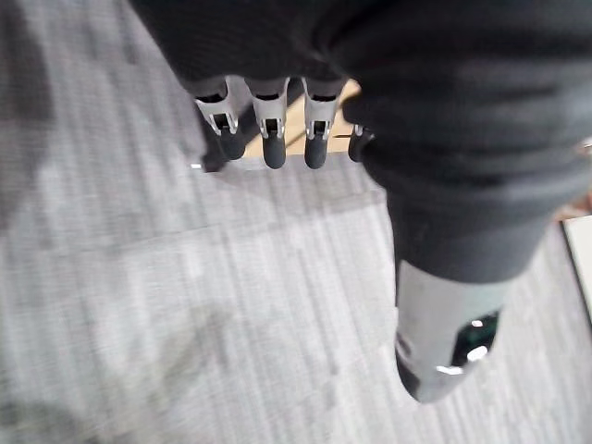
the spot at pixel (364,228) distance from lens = 96.4 cm
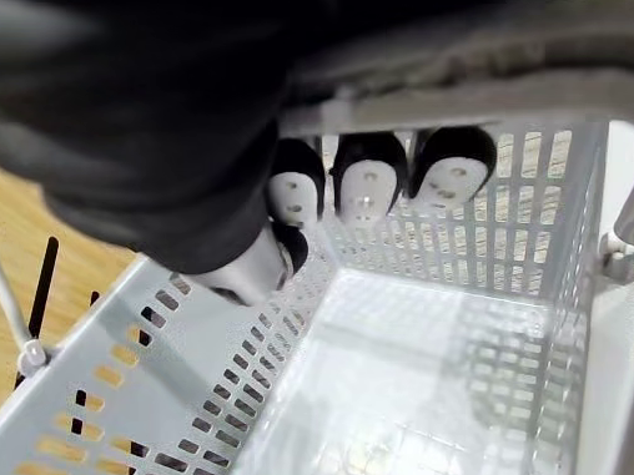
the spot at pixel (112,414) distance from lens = 21.5 cm
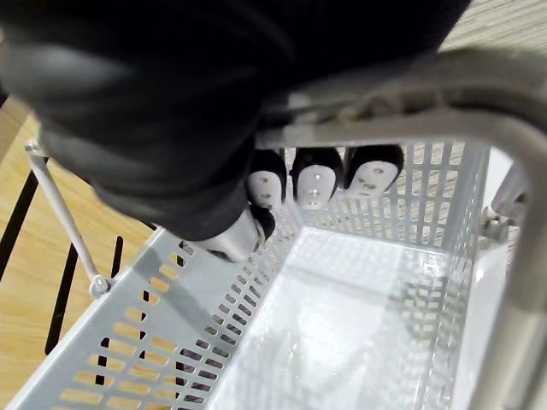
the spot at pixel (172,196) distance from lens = 6.6 cm
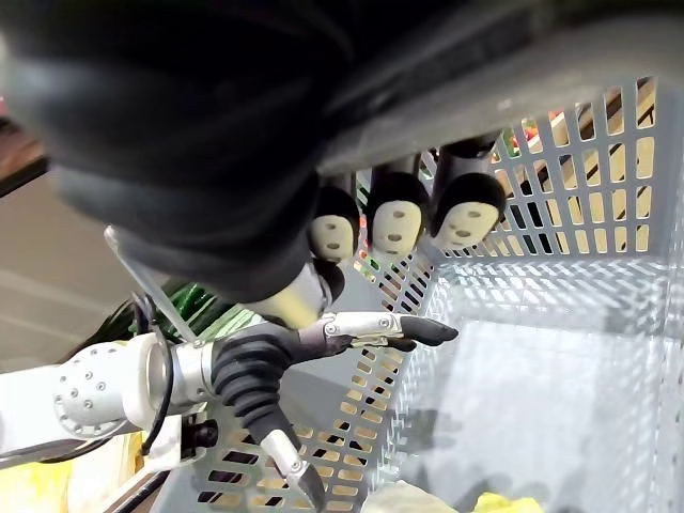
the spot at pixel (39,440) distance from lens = 20.5 cm
